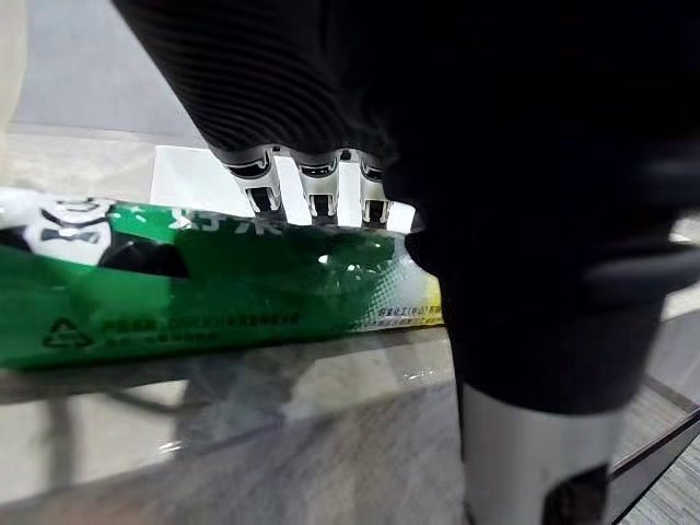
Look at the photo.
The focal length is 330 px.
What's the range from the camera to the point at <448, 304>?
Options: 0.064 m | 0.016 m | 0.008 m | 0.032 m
0.064 m
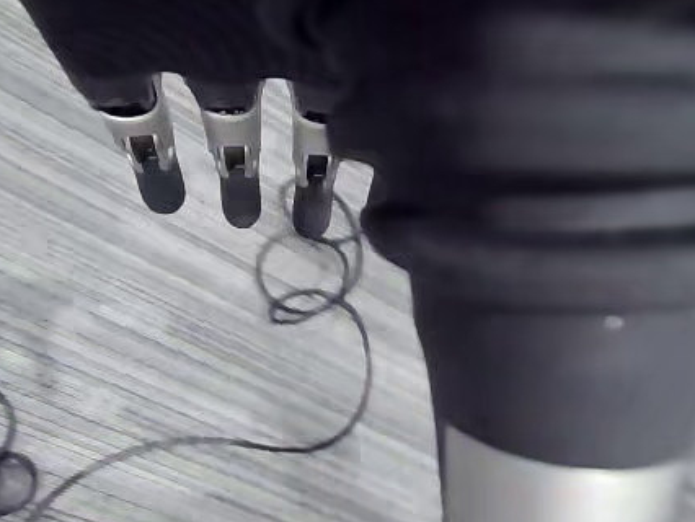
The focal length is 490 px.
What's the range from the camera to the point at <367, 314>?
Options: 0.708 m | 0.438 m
0.708 m
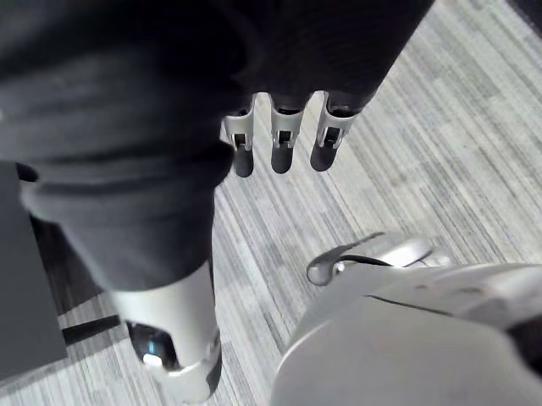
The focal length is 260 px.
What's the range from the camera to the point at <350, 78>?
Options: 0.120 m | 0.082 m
0.082 m
